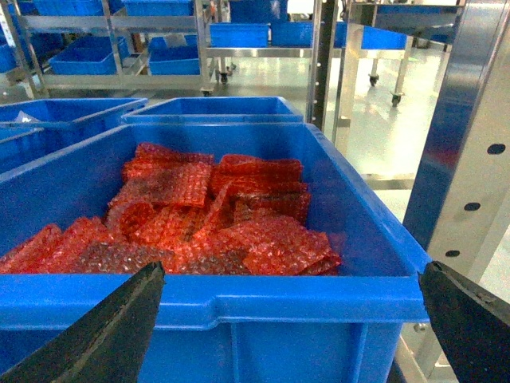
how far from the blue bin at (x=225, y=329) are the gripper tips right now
Roughly 8 centimetres.
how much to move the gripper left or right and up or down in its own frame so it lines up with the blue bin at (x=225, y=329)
3 centimetres to the left / 7 centimetres down.
